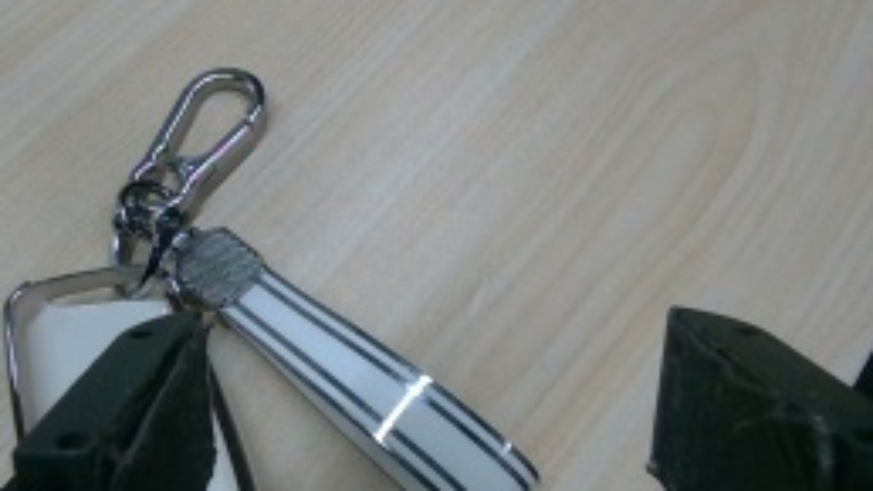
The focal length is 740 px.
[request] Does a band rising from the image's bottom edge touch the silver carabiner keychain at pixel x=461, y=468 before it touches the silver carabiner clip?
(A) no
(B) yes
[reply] (B) yes
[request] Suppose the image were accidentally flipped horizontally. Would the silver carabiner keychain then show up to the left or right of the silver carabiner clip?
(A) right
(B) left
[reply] (B) left
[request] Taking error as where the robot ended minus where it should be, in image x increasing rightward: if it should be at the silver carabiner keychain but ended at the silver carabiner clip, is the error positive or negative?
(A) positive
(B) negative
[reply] (B) negative
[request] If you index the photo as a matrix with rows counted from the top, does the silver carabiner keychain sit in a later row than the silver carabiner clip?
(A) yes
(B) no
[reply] (A) yes
